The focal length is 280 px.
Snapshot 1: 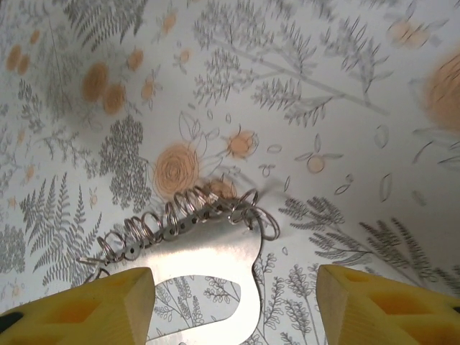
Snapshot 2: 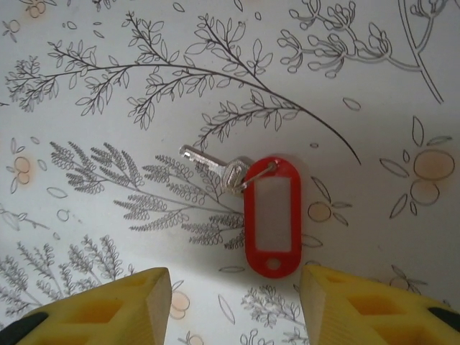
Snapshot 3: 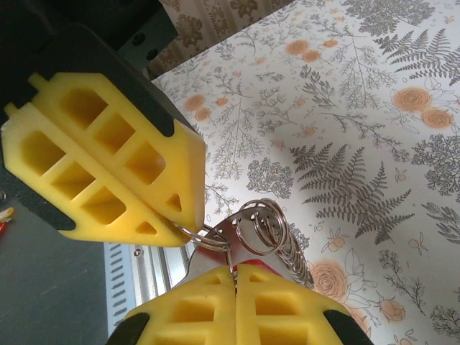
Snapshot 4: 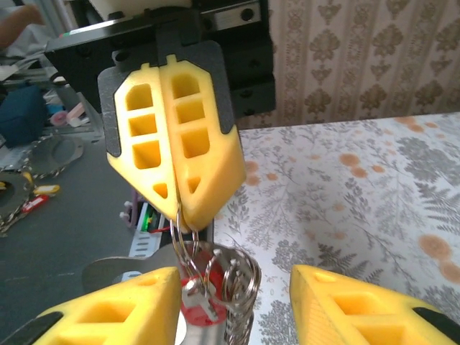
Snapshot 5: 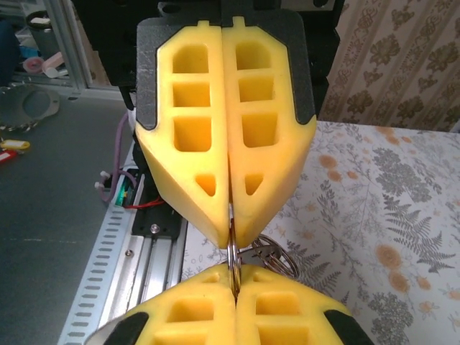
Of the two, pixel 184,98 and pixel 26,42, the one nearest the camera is pixel 184,98.
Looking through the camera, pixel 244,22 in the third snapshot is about 64.4 centimetres away.
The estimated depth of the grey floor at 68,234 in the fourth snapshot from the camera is 46.9 centimetres.
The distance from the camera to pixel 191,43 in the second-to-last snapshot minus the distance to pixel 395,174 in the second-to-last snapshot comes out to -40.6 centimetres.
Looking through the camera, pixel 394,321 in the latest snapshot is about 37.4 centimetres away.
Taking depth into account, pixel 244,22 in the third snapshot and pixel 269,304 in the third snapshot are 68.7 centimetres apart.
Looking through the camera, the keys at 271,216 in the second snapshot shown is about 11.0 centimetres away.
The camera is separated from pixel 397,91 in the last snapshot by 71.0 centimetres.
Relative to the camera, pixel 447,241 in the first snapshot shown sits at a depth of 11.6 centimetres.
